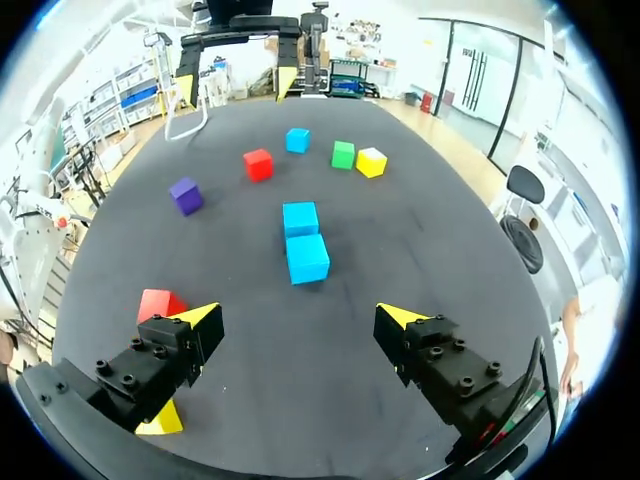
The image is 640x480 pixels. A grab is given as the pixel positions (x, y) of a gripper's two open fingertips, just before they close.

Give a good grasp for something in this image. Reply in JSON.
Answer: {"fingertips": [[359, 172], [388, 168]]}

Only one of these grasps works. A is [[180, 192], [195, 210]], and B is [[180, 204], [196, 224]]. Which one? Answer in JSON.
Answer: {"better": "A", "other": "finger_hits_object"}

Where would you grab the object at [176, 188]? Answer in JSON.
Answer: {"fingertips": [[188, 219], [199, 183]]}

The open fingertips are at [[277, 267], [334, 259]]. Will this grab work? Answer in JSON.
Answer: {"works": true}

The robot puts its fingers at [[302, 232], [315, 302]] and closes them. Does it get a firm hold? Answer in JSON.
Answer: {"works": true}

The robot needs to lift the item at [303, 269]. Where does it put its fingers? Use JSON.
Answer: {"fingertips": [[276, 268], [335, 259]]}

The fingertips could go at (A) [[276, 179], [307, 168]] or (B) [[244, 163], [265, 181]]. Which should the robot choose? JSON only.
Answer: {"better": "B", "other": "misses"}

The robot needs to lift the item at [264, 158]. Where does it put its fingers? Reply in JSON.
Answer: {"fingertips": [[240, 176], [275, 164]]}

